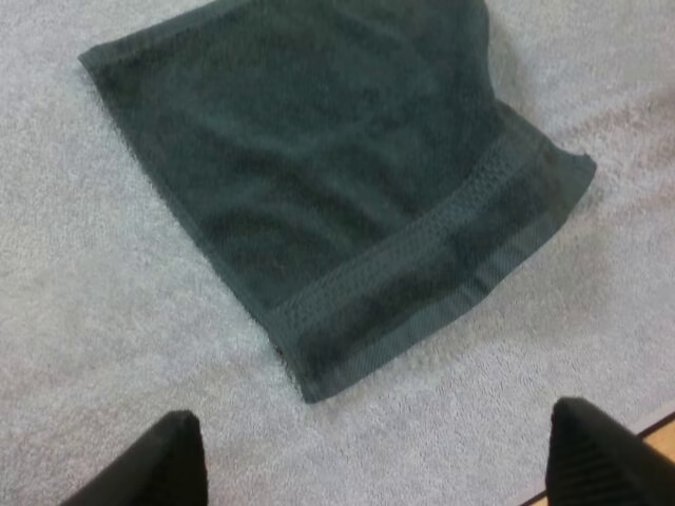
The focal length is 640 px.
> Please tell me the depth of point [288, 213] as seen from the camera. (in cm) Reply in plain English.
The camera sees point [288, 213] at a depth of 43.0cm.
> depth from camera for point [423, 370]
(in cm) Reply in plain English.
Point [423, 370] lies at roughly 41.5cm from the camera.
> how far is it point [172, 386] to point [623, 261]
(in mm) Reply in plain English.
The 3D distance between point [172, 386] and point [623, 261] comes to 319mm.
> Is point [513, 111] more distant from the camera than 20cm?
yes
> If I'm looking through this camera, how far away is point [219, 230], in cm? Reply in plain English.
In this image, the depth of point [219, 230] is roughly 42.0cm.
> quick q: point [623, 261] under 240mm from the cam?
no
